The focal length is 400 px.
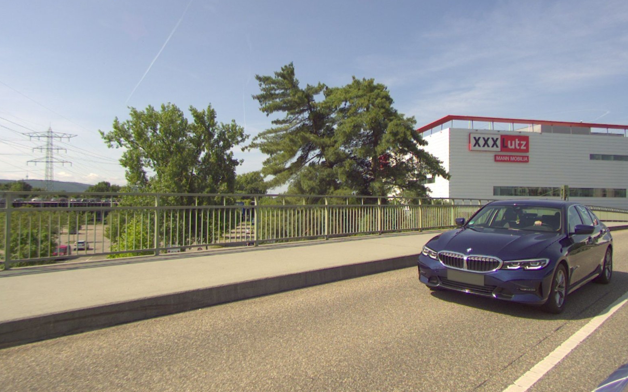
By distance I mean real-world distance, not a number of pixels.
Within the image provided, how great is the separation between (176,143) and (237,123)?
751 centimetres

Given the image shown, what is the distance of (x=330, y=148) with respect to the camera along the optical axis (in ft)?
73.9

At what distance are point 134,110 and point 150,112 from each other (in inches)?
65.4

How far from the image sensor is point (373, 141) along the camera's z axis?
23.3 m

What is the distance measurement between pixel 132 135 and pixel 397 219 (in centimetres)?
4563

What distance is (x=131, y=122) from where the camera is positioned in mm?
41210

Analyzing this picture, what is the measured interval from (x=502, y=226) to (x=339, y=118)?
18087mm

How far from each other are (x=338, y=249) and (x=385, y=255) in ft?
4.10

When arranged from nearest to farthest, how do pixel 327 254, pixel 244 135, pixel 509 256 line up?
1. pixel 509 256
2. pixel 327 254
3. pixel 244 135

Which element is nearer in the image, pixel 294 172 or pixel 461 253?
pixel 461 253

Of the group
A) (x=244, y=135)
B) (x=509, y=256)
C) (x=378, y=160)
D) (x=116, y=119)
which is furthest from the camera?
(x=244, y=135)

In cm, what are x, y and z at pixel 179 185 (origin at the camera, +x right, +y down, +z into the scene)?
(-1395, -101, 4069)

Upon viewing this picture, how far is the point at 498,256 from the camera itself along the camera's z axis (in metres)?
5.44

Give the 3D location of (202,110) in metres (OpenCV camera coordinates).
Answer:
(-12.52, -9.24, 44.23)

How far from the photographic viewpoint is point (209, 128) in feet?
157

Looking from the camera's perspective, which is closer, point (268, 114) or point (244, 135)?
point (268, 114)

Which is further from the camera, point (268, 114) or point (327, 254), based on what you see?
point (268, 114)

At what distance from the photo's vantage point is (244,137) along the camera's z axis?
158 feet

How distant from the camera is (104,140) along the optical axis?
43375 millimetres

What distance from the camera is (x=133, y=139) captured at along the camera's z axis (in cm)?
4465

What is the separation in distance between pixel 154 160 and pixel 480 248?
143 ft

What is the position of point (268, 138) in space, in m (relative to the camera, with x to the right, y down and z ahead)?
(-2.93, -3.56, 25.49)

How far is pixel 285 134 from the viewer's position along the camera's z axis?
25.4 m
